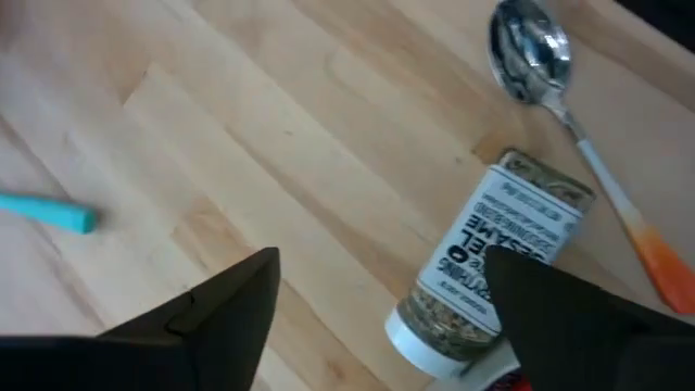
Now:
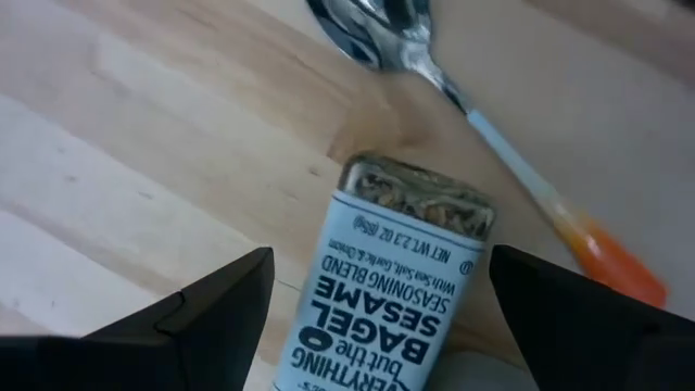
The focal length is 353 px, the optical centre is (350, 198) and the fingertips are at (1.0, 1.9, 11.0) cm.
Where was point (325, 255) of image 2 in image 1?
[477, 202]
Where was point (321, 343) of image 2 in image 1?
[460, 258]
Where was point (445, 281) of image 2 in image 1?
[553, 233]
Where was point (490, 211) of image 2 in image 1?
[591, 197]
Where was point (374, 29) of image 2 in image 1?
[531, 78]
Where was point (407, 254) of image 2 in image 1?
[532, 211]
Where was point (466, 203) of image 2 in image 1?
[576, 189]
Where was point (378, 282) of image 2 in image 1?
[508, 225]
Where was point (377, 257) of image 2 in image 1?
[511, 209]
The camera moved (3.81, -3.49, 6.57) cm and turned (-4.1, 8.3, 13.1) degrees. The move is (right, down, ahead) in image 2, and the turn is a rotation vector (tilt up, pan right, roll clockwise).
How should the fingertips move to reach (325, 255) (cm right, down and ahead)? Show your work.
Same point in image 1: (477, 202)
Lens distortion: small
With the camera's turn undone = (477, 202) rotated by (4.1, -8.3, -13.1) degrees = (417, 155)
Disparity in y = 155 - 255 = -100 px
Pixels from centre = 155 - 198 = -43 px
Depth = (focal length * move down - pixels from centre * move ahead) / disparity = (353 * (-3.49) - (-43) * 6.57) / (-100) = (-1231.97 - (-282.51)) / (-100) = -949.46 / (-100) = 9.5 cm
Right of the camera = (x - centre x) * depth / focal length = (325 - 350) * 9.5 / 353 = -0.7 cm
Down from the camera = (y - centre y) * depth / focal length = (255 - 198) * 9.5 / 353 = 1.5 cm
From the fingertips = (right, down, depth) - fingertips = (-0.7, 1.5, 9.5) - (1.0, 1.9, 11.0) = (-1.7, -0.4, -1.5) cm
Between the fingers? yes
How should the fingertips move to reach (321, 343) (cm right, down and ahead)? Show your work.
Same point in image 1: (460, 258)
Lens distortion: small
With the camera's turn undone = (460, 258) rotated by (4.1, -8.3, -13.1) degrees = (413, 211)
Disparity in y = 211 - 343 = -132 px
Pixels from centre = 211 - 198 = 13 px
Depth = (focal length * move down - pixels from centre * move ahead) / disparity = (353 * (-3.49) - 13 * 6.57) / (-132) = (-1231.97 - 85.41) / (-132) = -1317.38 / (-132) = 10.0 cm
Right of the camera = (x - centre x) * depth / focal length = (321 - 350) * 10.0 / 353 = -0.8 cm
Down from the camera = (y - centre y) * depth / focal length = (343 - 198) * 10.0 / 353 = 4.1 cm
From the fingertips = (right, down, depth) - fingertips = (-0.8, 4.1, 10.0) - (1.0, 1.9, 11.0) = (-1.8, 2.2, -1.0) cm
Between the fingers? maybe
